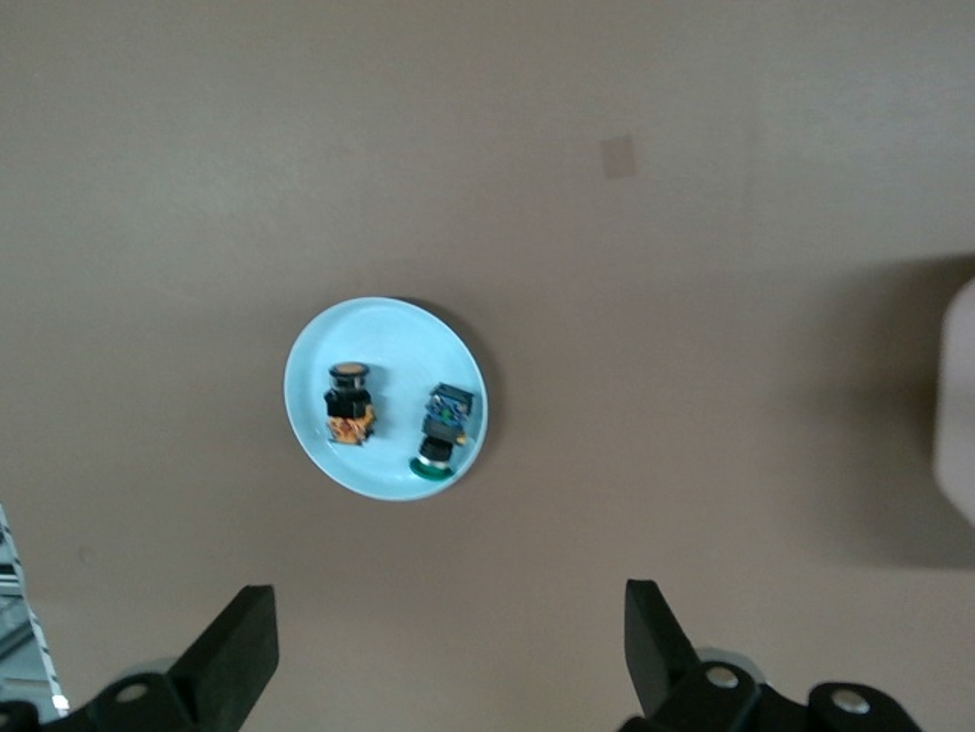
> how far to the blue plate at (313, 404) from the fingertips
41.0 cm.
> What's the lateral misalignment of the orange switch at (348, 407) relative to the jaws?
11.3 cm left.
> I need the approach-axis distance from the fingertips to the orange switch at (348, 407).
34.1 cm.
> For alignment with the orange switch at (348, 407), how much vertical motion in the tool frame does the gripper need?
0.2 cm up.
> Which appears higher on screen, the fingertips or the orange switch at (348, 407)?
The orange switch at (348, 407).
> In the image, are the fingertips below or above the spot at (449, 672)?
Above.
